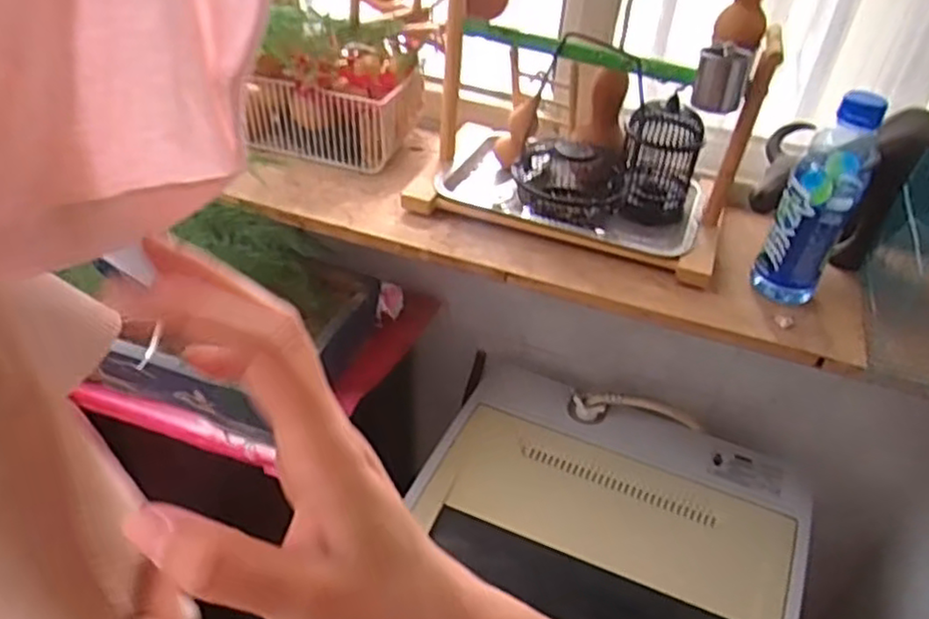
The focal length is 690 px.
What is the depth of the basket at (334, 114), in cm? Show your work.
Opposite edges: (247, 124), (419, 118)
Physical size ≈ 21.3 cm
Apparent size = √((419 - 247)² + (124 - 118)²) = 172 px
Depth = focal length × physical size / apparent size = 690 × 21.3 / 172 = 85.4 cm
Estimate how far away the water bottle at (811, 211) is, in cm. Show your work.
Opposite edges: (872, 91), (767, 300)
Physical size ≈ 23.1 cm
Apparent size = √((872 - 767)² + (300 - 91)²) = 234 px
Depth = focal length × physical size / apparent size = 690 × 23.1 / 234 = 68.1 cm
